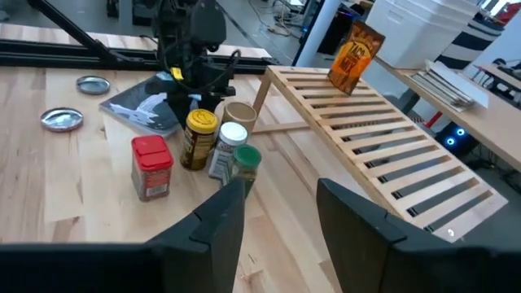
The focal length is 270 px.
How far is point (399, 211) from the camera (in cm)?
32.2
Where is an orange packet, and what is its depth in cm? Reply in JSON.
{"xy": [359, 50], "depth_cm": 48.6}
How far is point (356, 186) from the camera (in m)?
0.594
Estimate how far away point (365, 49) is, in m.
0.475
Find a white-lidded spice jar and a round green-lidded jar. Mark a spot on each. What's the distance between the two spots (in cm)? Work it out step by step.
White-lidded spice jar: at (232, 138), depth ≈ 41.3 cm
Round green-lidded jar: at (245, 161), depth ≈ 38.9 cm
Offset in the image plane ≈ 4.0 cm
Depth offset = 41.3 − 38.9 = 2.4 cm
Distance = √(offset in the image plane² + depth offset²) = √(4.0² + 2.4²) = 4.7 cm
